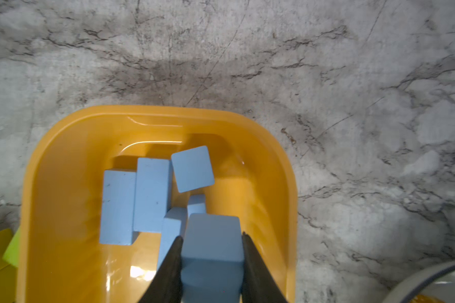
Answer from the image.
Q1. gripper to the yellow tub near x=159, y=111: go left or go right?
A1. Pretty sure it's left.

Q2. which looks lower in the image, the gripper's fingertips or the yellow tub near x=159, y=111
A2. In the image, the gripper's fingertips appear lower than the yellow tub near x=159, y=111.

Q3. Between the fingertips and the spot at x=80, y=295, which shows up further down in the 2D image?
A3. In the 2D image, the spot at x=80, y=295 appears further down.

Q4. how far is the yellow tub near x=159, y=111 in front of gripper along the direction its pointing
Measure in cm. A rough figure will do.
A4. Around 4 cm to go.

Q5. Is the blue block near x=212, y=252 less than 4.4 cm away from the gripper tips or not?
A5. Yes.

